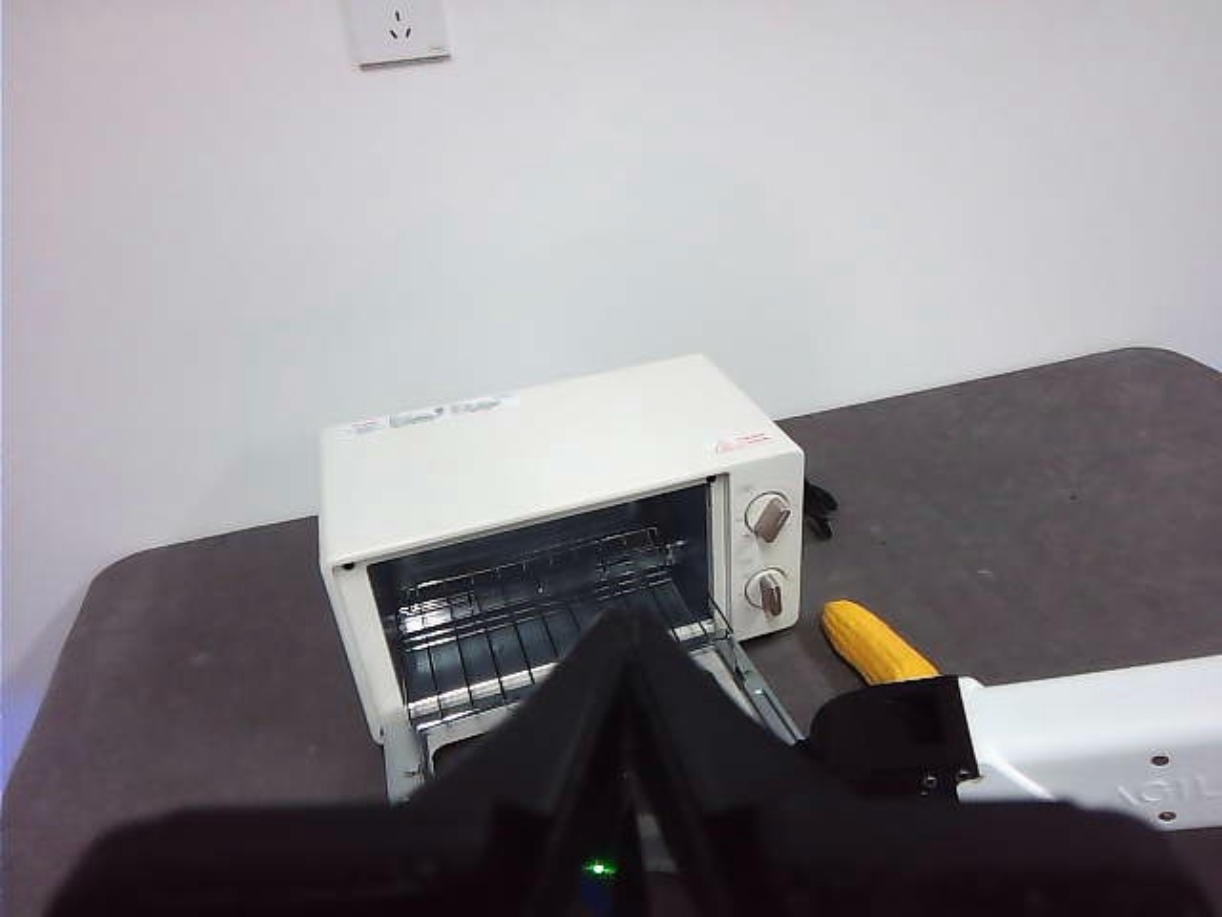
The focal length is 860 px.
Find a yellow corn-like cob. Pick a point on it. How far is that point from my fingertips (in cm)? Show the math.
Where the fingertips would meet: pixel (632, 667), depth ~ 12.3 cm
Yellow corn-like cob: pixel (871, 648), depth ~ 70.5 cm
Ahead = object depth - fingertip depth = 70.5 - 12.3 = 58.2 cm
Right of the fingertips ~ 19.9 cm
Down from the fingertips ~ 12.4 cm
Straight-line distance = sqrt(ahead**2 + right**2 + down**2) = sqrt(58.2**2 + 19.9**2 + 12.4**2) = 62.7 cm
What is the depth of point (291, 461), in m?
0.979
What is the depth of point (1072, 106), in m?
1.021
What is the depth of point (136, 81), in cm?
76.8
